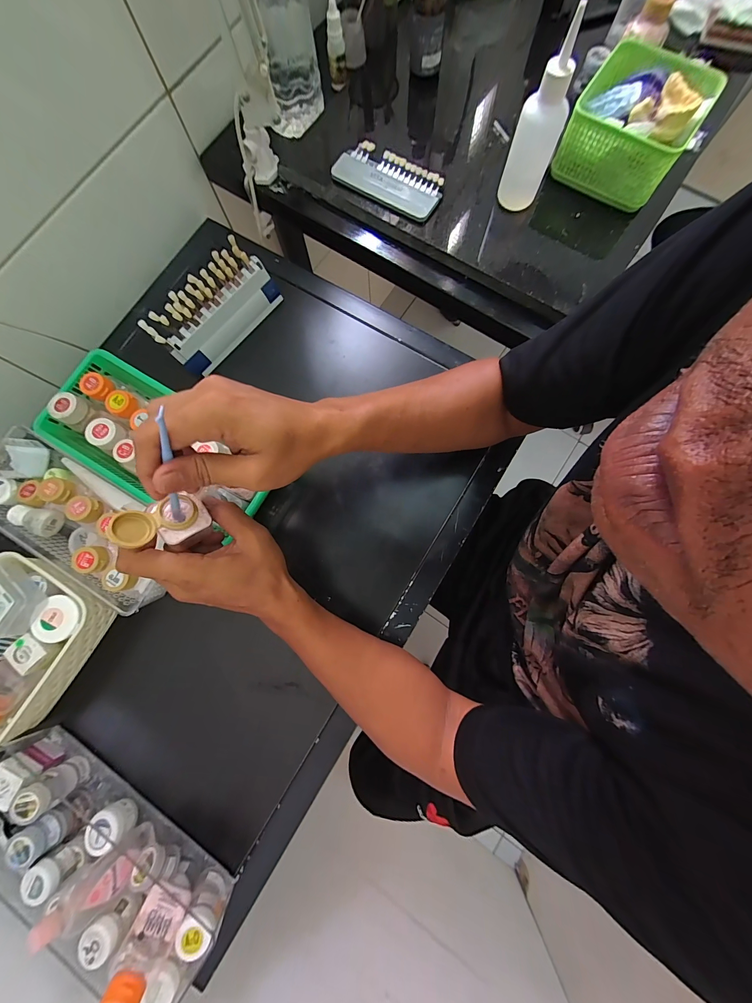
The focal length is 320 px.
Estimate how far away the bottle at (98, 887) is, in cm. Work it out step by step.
Opposite edges: (27, 942), (154, 840)
Real span ≈ 16.3 cm
Span in pixels = √((154 - 27)² + (942 - 840)²) = 163 px
Depth = focal length × real span / span in pixels = 320 × 16.3 / 163 = 32.0 cm
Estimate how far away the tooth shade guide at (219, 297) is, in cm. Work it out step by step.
Opposite edges: (169, 353), (261, 260)
Real span ≈ 18.1 cm
Span in pixels = √((261 - 169)² + (353 - 260)²) = 131 px
Depth = focal length × real span / span in pixels = 320 × 18.1 / 131 = 44.2 cm
